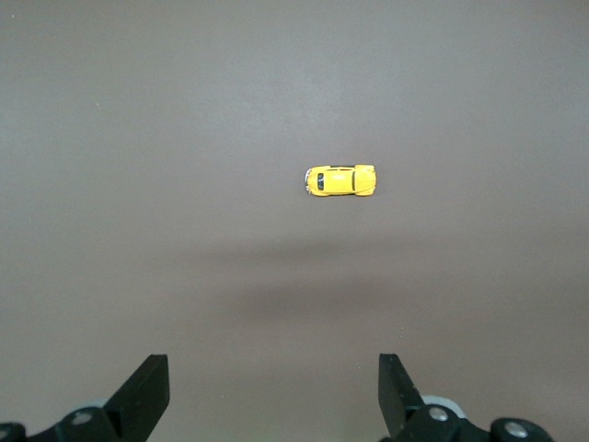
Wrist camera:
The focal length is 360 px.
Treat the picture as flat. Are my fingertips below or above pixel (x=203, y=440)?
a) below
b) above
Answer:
b
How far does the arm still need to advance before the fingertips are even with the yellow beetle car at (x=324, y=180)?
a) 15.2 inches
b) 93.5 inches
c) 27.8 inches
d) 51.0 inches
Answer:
a
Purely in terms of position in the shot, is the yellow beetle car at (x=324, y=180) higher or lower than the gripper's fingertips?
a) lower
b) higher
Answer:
b
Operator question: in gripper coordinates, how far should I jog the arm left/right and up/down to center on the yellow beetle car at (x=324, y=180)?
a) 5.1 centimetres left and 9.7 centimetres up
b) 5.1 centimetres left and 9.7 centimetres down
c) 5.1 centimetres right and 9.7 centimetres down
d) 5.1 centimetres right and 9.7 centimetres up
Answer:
d
